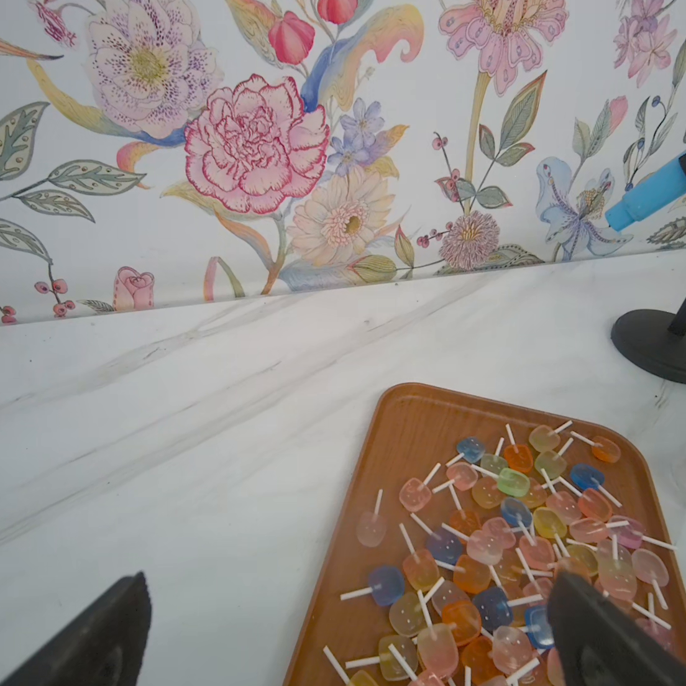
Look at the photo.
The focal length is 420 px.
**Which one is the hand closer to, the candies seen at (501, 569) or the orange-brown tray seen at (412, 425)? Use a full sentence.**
The fingertips lie closer to one of the candies seen at (501, 569) and the orange-brown tray seen at (412, 425): the candies.

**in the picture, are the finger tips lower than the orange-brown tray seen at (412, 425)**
Yes.

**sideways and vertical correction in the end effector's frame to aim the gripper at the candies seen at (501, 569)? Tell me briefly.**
You'd move 0.100 m to the right and 0.150 m down.

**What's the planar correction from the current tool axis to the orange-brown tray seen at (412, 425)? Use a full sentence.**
It's 0.055 m to the right and 0.124 m down in the gripper's frame.

